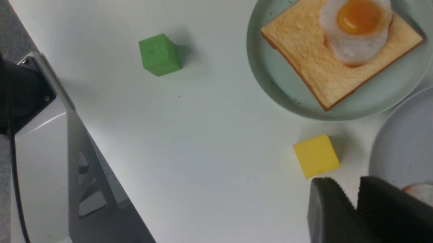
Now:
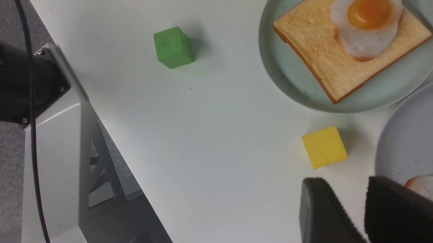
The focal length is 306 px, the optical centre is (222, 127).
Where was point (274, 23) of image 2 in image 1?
[261, 29]
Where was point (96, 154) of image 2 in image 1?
[85, 162]
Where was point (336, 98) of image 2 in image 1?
[327, 106]
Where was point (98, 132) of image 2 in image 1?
[86, 142]
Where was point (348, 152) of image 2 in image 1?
[340, 161]
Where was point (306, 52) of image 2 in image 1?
[296, 59]
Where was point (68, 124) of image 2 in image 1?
[54, 134]
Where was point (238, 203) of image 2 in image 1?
[230, 214]
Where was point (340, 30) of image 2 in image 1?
[330, 36]
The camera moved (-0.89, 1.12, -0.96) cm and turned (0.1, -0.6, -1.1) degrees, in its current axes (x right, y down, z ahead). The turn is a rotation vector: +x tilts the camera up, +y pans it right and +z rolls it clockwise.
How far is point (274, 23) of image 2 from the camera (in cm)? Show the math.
Match in image 1: (261, 29)
Lens distortion: small
With the camera's turn undone = (261, 29) rotated by (-0.1, 0.6, 1.1) degrees = (266, 30)
Parallax in x = 266 - 274 = -8 px, too small to triangulate
Estimated depth ~ 35.2 cm
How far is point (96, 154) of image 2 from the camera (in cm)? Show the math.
Match in image 1: (85, 162)
Lens distortion: small
With the camera's turn undone = (85, 162) rotated by (-0.1, 0.6, 1.1) degrees = (88, 160)
Parallax in x = 88 - 96 = -8 px, too small to triangulate
Estimated depth ~ 52.4 cm
